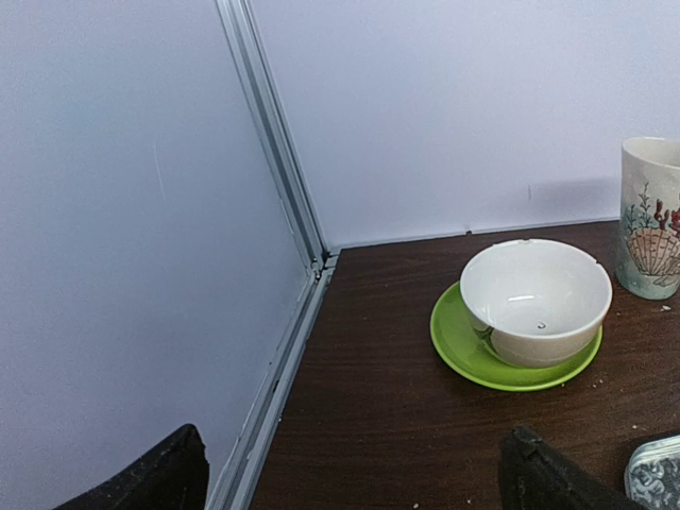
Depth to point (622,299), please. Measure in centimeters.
27.8 centimeters

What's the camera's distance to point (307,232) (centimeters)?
50.3 centimeters

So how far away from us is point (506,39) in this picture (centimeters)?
33.6 centimeters

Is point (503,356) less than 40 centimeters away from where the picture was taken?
yes

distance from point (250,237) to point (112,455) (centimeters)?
26.3 centimeters

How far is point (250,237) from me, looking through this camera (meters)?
0.381 meters

